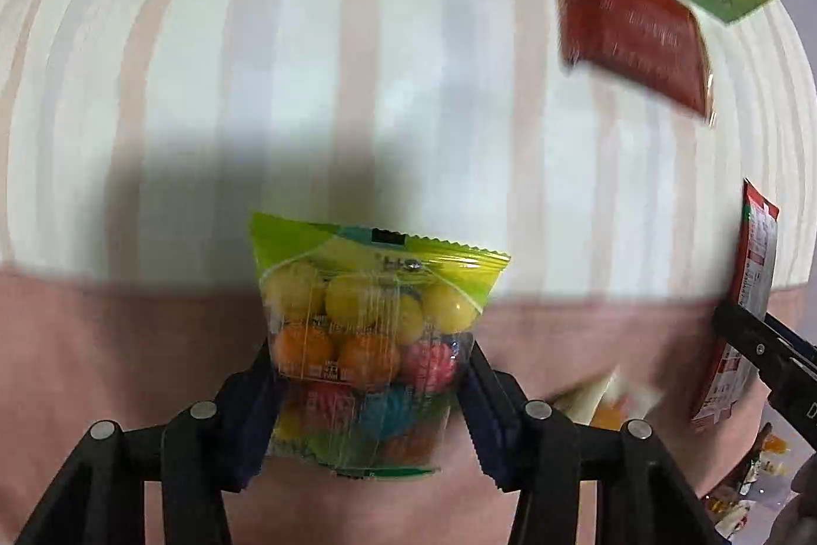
Q1. Which way, up or down in the image, would the small yellow snack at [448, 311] have to slide to end up at the small red snack packet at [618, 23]?
A1. Up

Q2. If the robot picked up the small red snack packet, which horizontal direction would it need to carry it to reach the small yellow snack?
A2. Left

